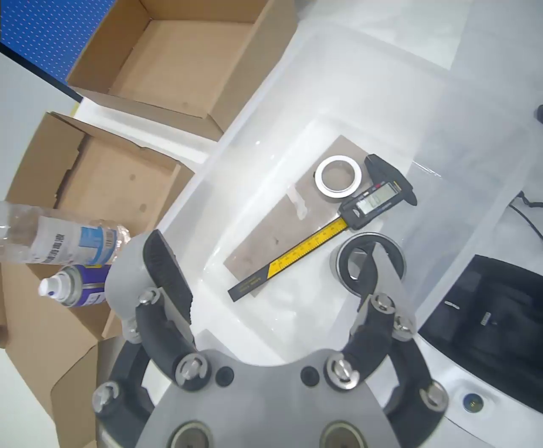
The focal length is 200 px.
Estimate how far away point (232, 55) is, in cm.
30.2
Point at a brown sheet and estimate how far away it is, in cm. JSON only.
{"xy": [271, 229], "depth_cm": 24.9}
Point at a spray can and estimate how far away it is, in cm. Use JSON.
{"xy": [69, 286], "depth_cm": 18.8}
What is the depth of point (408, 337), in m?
0.076
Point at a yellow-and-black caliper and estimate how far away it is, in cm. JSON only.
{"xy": [315, 234], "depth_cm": 22.8}
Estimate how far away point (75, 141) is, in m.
0.340
